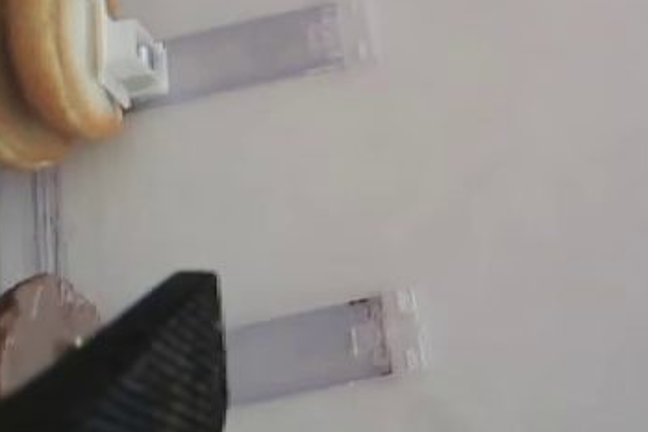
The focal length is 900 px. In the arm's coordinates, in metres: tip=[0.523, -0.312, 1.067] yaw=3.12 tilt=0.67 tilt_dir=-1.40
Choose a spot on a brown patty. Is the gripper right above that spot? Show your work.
Brown patty: pixel (28, 329)
Spot straight below the gripper: (544, 381)
Error right in the image ≈ -0.190 m
Error up in the image ≈ 0.018 m
Image right, in the arm's axes = (cos(yaw), sin(yaw)) = (cos(3.12), sin(3.12)) = (-1.000, 0.022)
Image up, in the arm's axes = (-sin(yaw), cos(yaw)) = (-0.022, -1.000)
Move = error right * image right + error up * image up = -0.190 * (-1.000, 0.022) + 0.018 * (-0.022, -1.000) = (0.190, -0.022) m
New position = tip + move = (0.523, -0.312) + (0.190, -0.022) = (0.713, -0.334) m
Distance to move = sqrt(0.190^2 + (-0.022)^2) = 0.191 m
Lined up (within 0.02 m)? 0.191 >= 0.02, so no
